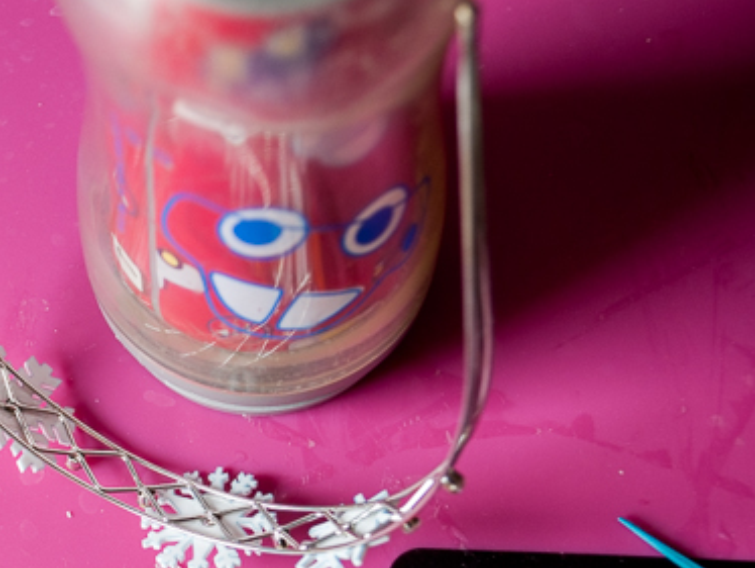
How far back from the lens is the plastic snowflake located at x=3, y=417?
Answer:
The depth of the plastic snowflake located at x=3, y=417 is 26.6 centimetres.
For this image, determine the depth of point x=19, y=263.
Answer:
In this image, the depth of point x=19, y=263 is roughly 28.2 centimetres.
What's the straight distance from the plastic snowflake located at x=3, y=417 over to the white snowflake embellishment located at x=204, y=524?
Answer:
Between the plastic snowflake located at x=3, y=417 and the white snowflake embellishment located at x=204, y=524, the distance is 4.1 centimetres.
The white snowflake embellishment located at x=204, y=524 — depth?
Answer:
From the lens, the white snowflake embellishment located at x=204, y=524 is about 26.4 centimetres away.
Say whether point x=743, y=492 is located less than 15 centimetres from the camera that shot this.
Answer:
No.
Tell me the distance from the camera to point x=560, y=526.
Answer:
The distance from the camera to point x=560, y=526 is 26.3 centimetres.
What is the distance between point x=459, y=520 and point x=560, y=526, measured point to point?
Answer:
The real-world distance between point x=459, y=520 and point x=560, y=526 is approximately 1.8 centimetres.
